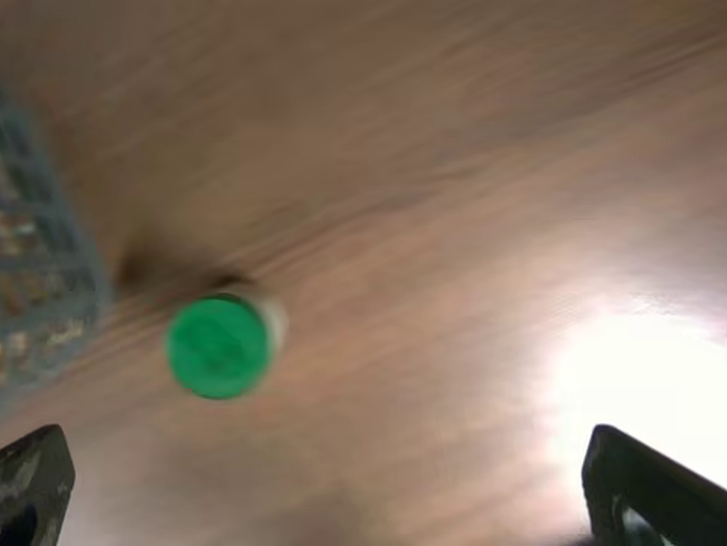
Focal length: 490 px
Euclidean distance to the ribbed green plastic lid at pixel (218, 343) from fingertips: 0.224 m.
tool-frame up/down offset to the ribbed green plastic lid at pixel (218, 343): Down by 0.097 m.
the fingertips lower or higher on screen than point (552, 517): Higher.
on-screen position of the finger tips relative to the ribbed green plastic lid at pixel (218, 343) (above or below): Below.
